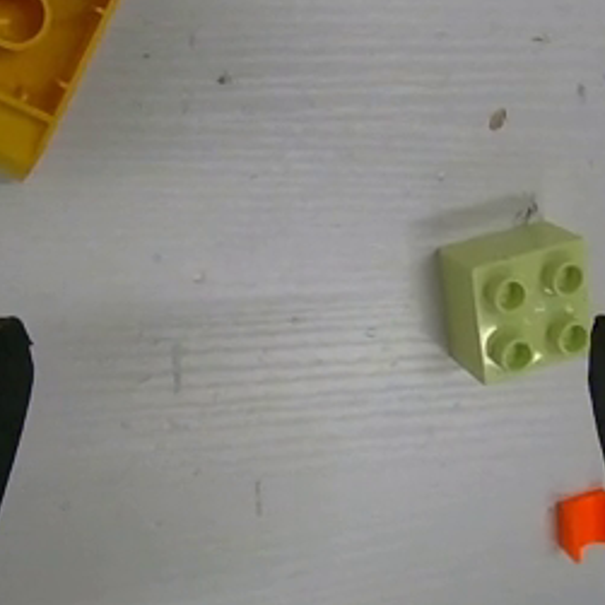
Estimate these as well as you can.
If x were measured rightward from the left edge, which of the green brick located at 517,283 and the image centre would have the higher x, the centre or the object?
the object

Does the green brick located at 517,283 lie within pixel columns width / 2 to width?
yes

